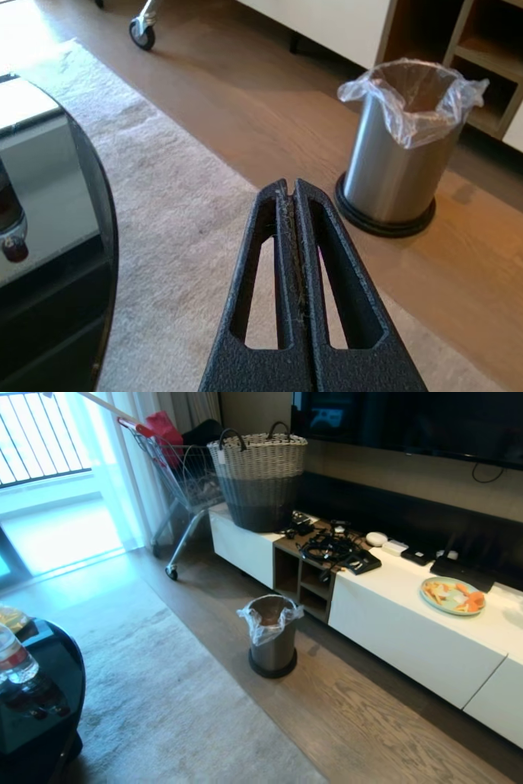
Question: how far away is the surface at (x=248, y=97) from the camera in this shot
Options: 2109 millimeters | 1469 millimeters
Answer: 1469 millimeters

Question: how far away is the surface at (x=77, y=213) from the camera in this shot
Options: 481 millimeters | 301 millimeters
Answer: 481 millimeters

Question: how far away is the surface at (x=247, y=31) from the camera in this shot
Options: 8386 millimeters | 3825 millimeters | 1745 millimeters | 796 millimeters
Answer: 1745 millimeters

